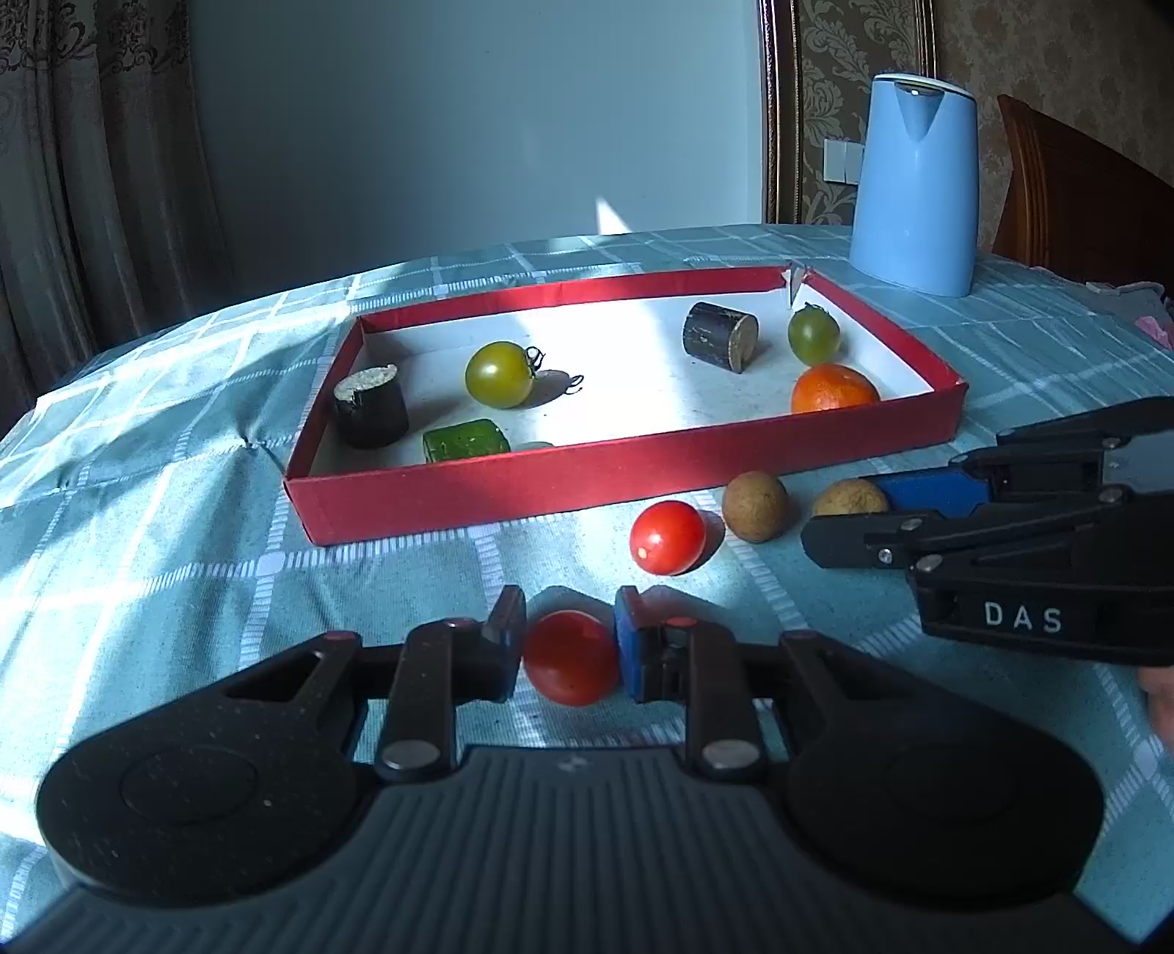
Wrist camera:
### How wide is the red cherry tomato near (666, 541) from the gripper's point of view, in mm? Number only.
26

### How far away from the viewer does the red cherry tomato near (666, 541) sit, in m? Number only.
0.175

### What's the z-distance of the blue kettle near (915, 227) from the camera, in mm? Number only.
431

